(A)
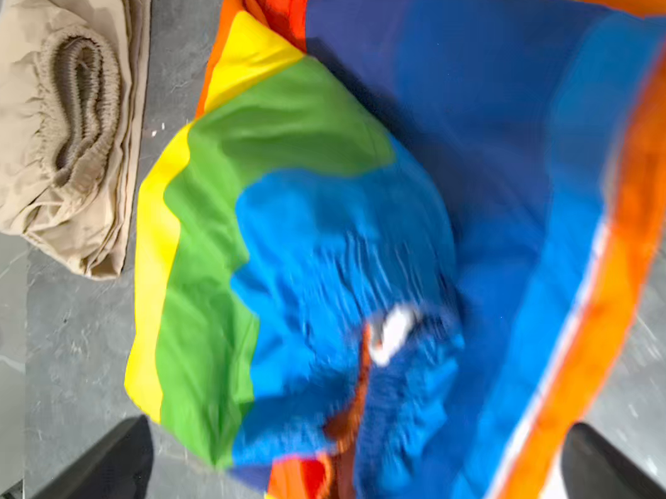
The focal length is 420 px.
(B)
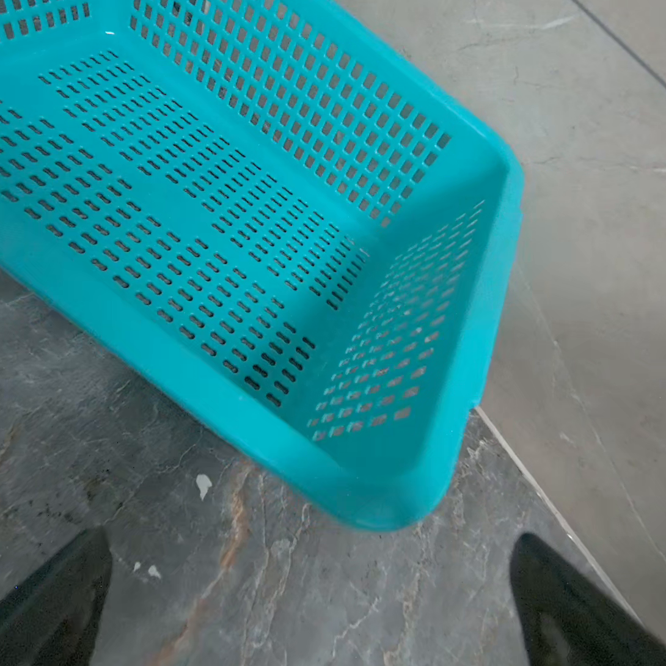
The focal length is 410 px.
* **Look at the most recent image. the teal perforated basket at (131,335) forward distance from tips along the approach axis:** 37 mm
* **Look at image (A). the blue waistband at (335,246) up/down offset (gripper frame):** up: 4 mm
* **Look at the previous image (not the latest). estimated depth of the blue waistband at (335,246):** 153 mm
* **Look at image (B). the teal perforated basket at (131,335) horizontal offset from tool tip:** left: 49 mm
